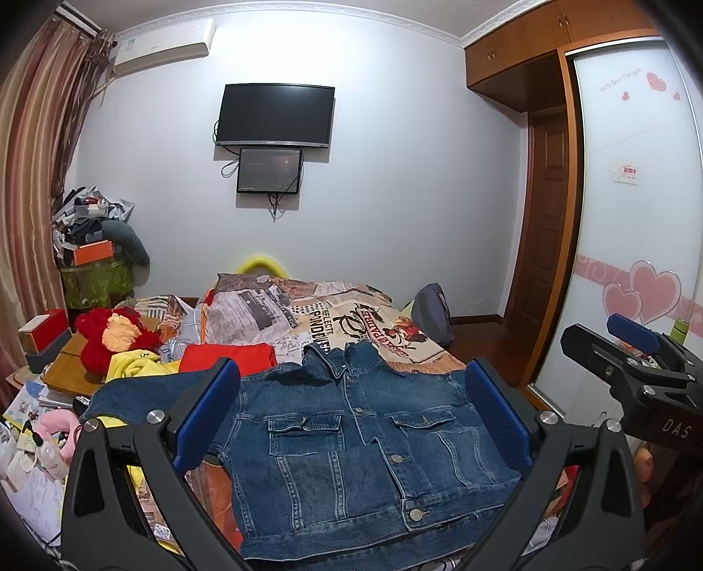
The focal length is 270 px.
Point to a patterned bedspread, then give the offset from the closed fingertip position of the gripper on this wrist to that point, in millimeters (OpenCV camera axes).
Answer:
(352,316), offset (1, 80, 774)

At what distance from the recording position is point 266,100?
4.394 feet

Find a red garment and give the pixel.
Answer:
[230, 352]

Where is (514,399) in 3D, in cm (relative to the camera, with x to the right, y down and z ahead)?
(5.7, 4.1, 7.5)

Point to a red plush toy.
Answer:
(114, 338)

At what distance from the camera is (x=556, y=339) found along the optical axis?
1072mm

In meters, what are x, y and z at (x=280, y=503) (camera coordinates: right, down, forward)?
(-0.088, 0.271, 0.239)

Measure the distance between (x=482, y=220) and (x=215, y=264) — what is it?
2.062 meters

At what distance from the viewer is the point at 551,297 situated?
42.53 inches

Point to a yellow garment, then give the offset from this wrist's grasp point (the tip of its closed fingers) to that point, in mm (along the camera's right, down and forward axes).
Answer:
(132,363), offset (-520, 156, 328)

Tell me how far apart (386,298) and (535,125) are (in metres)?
2.099

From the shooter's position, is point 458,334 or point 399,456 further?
point 458,334

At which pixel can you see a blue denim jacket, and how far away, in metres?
(352, 461), 0.293 metres

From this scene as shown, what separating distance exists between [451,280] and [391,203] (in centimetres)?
81.5

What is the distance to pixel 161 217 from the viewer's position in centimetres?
144.7

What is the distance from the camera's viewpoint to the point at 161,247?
4.936 ft

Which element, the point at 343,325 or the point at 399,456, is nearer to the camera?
the point at 399,456

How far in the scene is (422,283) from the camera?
2.040m

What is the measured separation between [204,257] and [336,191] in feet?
3.245

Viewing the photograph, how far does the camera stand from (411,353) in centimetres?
78.6

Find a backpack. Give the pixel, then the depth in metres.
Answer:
[433, 312], 1.820 metres

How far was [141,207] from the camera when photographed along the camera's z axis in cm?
138.3

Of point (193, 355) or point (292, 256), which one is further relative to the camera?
point (292, 256)
